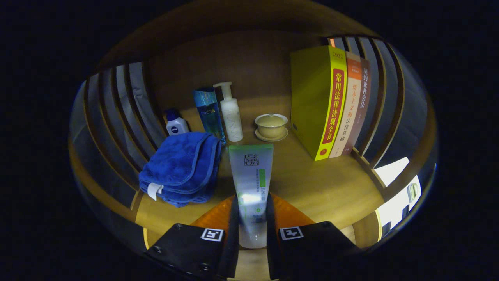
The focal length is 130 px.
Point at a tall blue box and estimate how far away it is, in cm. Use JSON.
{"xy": [208, 113], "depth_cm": 30.3}
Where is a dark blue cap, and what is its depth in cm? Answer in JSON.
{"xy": [172, 114], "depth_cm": 32.1}
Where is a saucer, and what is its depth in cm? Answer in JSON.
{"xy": [272, 139], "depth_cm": 37.2}
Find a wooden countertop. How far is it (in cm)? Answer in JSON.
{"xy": [319, 183], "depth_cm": 23.5}
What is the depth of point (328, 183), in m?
0.230
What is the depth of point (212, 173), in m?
0.242
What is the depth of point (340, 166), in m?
0.261
